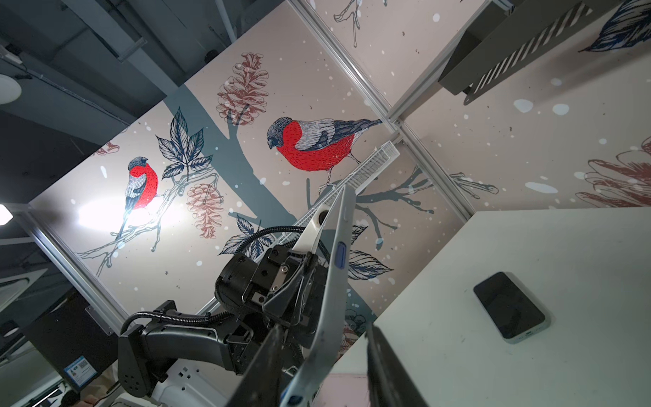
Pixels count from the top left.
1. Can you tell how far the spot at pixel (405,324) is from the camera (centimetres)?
62.3
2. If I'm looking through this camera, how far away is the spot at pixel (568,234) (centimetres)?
47.9
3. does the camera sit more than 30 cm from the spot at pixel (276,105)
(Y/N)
Y
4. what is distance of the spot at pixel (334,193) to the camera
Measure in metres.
0.763
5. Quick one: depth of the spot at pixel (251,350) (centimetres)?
33.2
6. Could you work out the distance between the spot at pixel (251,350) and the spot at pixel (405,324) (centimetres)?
43.7
